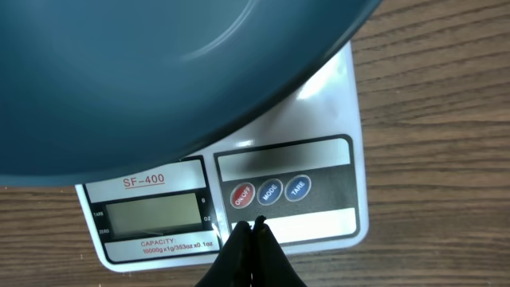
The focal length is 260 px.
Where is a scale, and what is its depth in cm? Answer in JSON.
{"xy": [280, 171], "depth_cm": 13.1}
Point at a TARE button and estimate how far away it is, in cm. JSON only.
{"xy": [298, 186], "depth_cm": 13.2}
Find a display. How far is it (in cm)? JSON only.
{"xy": [160, 215], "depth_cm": 13.9}
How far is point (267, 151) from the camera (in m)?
0.129
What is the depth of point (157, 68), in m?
0.119
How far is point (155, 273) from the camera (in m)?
0.162
